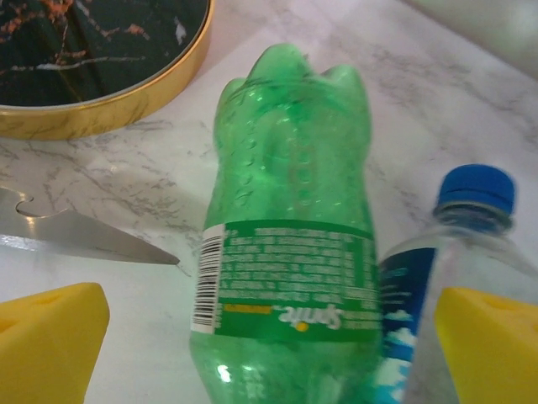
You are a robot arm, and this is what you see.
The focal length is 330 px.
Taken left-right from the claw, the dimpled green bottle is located 5 millimetres to the right.
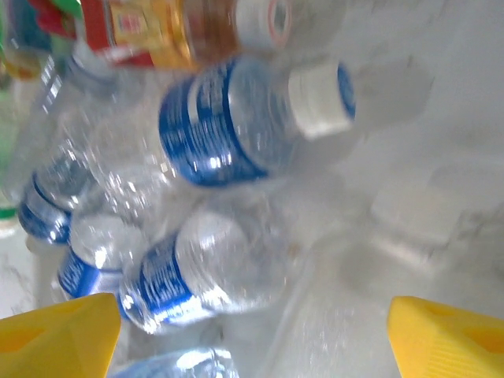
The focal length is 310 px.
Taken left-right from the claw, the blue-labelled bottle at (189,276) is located 32 millimetres to the left.
